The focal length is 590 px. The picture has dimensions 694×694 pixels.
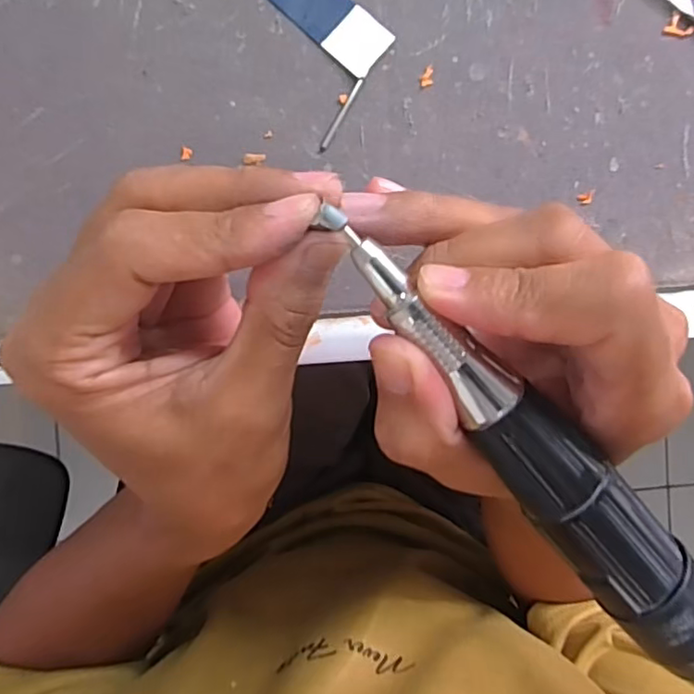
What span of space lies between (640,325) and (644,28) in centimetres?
16.9

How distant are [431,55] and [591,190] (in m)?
0.081

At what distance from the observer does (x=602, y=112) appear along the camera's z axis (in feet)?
0.744

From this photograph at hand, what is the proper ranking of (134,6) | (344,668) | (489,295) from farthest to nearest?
(344,668) → (134,6) → (489,295)

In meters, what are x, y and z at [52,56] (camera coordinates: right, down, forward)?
(-0.104, -0.103, 0.216)

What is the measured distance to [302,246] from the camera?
0.461 feet

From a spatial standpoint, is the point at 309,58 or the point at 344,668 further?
the point at 344,668

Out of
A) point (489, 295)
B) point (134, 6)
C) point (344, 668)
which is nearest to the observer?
point (489, 295)

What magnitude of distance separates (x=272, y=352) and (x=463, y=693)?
0.692 ft

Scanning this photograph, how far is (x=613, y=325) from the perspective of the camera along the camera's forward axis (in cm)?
12.0

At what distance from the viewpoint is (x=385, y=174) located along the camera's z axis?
0.225m

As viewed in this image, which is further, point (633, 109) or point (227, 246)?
point (633, 109)

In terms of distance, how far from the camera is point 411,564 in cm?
37.3

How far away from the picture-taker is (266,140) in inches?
8.70

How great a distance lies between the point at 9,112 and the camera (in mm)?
216

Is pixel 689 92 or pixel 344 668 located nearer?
pixel 689 92

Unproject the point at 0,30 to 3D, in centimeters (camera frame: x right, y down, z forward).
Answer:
(-12.0, -11.1, 21.4)

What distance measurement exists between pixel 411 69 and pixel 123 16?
105 millimetres

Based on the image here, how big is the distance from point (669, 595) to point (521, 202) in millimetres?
144

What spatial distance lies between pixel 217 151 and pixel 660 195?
0.173m

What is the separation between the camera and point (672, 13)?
22.4 centimetres

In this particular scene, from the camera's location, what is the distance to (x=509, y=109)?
8.85 inches

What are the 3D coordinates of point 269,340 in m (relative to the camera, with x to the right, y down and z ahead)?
(-0.019, -0.002, 0.153)
